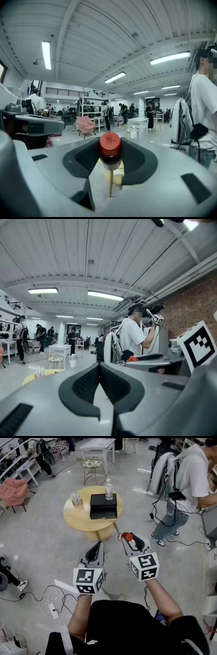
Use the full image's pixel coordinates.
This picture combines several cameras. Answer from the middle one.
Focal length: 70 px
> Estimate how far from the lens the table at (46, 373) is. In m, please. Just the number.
0.540
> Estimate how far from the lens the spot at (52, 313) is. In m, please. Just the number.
3.870
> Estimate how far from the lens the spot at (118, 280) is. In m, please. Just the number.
2.032
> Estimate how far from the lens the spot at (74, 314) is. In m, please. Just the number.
4.319
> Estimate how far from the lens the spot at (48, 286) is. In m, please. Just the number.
1.860
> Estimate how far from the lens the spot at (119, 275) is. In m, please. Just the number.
1.808
